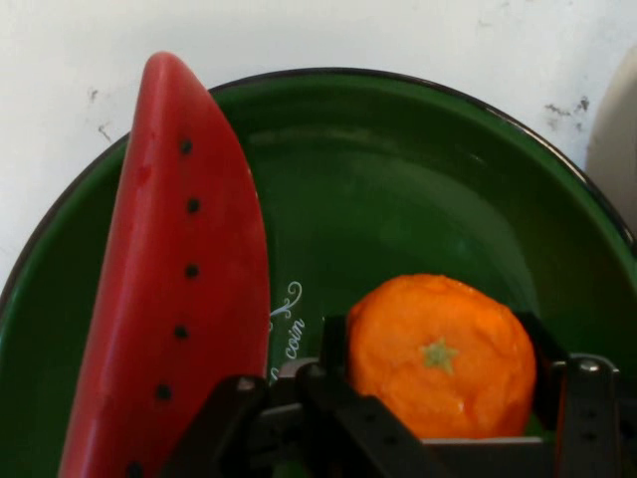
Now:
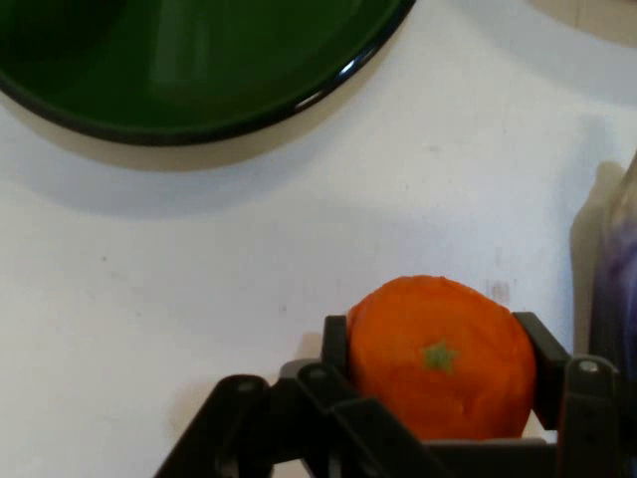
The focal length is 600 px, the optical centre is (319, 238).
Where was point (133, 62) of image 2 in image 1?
out of view
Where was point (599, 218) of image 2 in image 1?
out of view
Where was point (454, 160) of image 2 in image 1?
out of view
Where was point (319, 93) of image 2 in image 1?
out of view
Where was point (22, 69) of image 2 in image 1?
out of view
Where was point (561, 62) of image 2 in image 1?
out of view
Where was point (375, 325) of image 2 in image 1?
moved
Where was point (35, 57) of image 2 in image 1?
out of view
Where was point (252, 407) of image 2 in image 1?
on the gripper
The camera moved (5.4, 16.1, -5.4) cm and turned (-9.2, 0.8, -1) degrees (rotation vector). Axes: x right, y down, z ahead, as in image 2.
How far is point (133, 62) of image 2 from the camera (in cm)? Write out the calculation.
Match in image 1: out of view, so can't triangulate
Estimated depth: about 26.5 cm
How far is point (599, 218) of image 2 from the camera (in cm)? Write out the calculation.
Match in image 1: out of view, so can't triangulate
Estimated depth: about 24.4 cm
